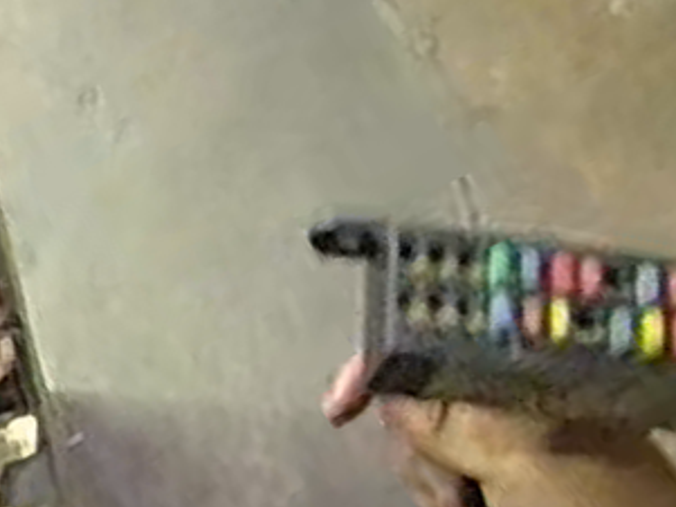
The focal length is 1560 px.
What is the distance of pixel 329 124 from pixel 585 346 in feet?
3.689

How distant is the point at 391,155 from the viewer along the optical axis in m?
1.528

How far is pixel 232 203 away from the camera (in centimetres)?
155.8

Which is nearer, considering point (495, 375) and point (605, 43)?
point (495, 375)

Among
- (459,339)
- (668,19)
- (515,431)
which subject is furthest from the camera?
(668,19)

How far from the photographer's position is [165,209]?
5.108 ft

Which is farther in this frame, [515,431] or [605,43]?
[605,43]

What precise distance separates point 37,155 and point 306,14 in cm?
29.8

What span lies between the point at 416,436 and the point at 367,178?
1059 mm

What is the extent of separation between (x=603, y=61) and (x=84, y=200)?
0.518m

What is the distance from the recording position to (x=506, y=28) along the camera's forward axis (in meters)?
1.572

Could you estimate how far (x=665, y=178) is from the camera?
156.0 cm

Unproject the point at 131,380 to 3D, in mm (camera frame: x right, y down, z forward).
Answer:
(-200, 123, 1504)

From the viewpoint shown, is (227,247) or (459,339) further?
(227,247)

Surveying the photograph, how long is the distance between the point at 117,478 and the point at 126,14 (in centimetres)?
47.5

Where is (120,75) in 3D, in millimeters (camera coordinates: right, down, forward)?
(-219, -180, 1571)

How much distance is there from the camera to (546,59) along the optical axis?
5.141 ft

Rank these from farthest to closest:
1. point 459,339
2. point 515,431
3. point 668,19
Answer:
point 668,19 > point 515,431 > point 459,339

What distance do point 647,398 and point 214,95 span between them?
1.167 metres

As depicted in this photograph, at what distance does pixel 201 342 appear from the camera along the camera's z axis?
1.522m

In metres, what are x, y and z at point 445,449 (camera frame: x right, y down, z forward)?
(0.033, 0.060, 0.482)

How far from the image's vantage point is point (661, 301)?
0.426 m

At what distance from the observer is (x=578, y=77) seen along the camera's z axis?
155.9cm
